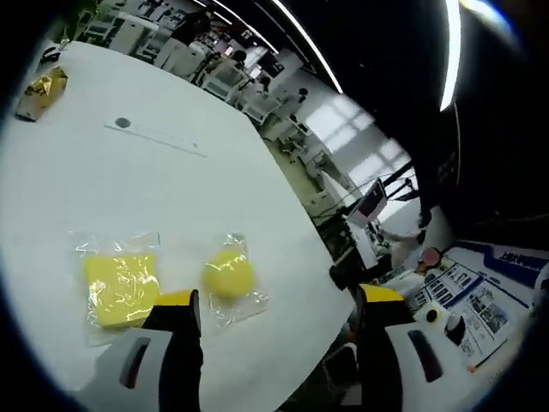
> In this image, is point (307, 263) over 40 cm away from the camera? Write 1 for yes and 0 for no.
1
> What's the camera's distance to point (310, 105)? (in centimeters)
Approximately 509.8 cm.
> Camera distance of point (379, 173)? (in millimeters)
Approximately 4199 mm.
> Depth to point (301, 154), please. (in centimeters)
Approximately 499.1 cm.
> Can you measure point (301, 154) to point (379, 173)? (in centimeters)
Approximately 224.6 cm.
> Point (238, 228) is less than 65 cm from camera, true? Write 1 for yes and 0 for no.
1
